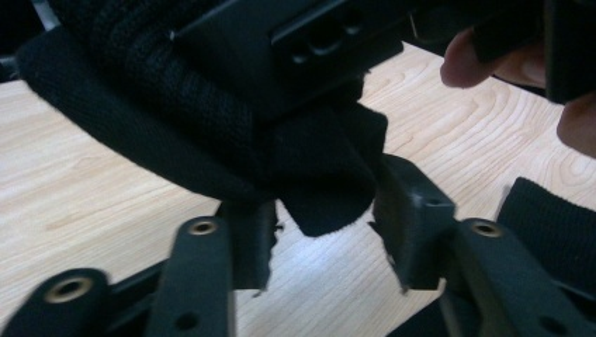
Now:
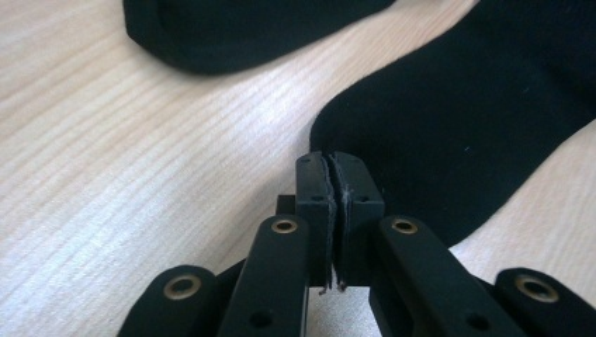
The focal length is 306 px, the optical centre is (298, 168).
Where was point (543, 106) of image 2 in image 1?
out of view
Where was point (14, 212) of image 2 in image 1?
out of view
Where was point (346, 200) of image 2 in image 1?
on the gripper
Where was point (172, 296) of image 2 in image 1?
on the gripper
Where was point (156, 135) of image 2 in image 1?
out of view
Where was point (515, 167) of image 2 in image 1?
out of view
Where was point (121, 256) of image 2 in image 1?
out of view
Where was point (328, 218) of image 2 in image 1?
on the gripper
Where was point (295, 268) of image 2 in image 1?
on the gripper
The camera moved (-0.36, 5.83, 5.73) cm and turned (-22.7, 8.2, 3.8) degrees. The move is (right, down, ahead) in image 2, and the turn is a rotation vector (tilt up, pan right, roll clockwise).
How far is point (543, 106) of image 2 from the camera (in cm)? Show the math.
In image 1: out of view, so can't triangulate
Depth by eye ≈ 14.9 cm
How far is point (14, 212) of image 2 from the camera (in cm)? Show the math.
In image 1: out of view, so can't triangulate
Depth by eye ≈ 10.0 cm
